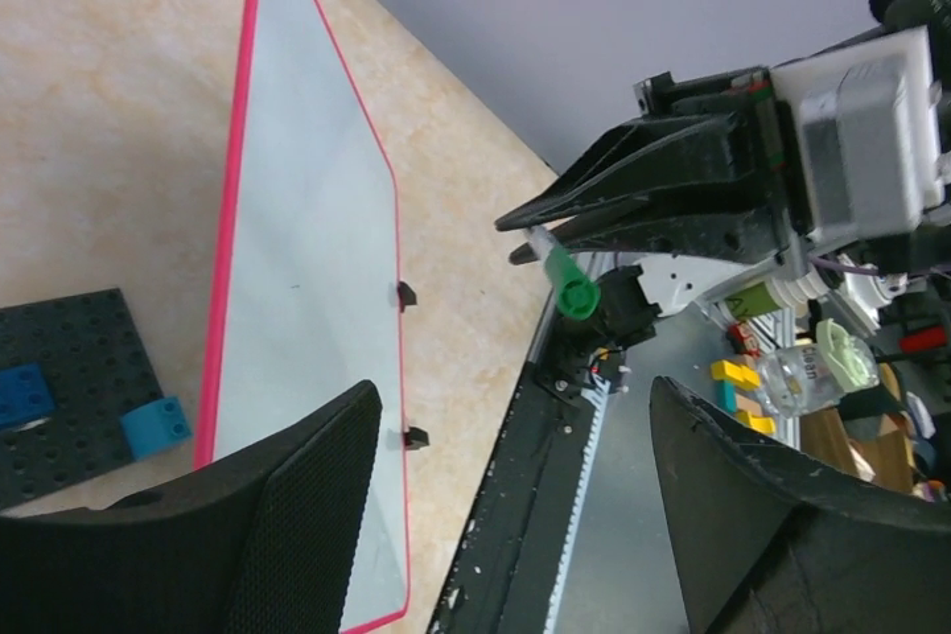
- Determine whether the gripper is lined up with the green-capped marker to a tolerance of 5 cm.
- Yes.
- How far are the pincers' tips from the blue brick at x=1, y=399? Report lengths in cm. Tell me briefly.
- approx 36.5 cm
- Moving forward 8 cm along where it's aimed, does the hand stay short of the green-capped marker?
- No.
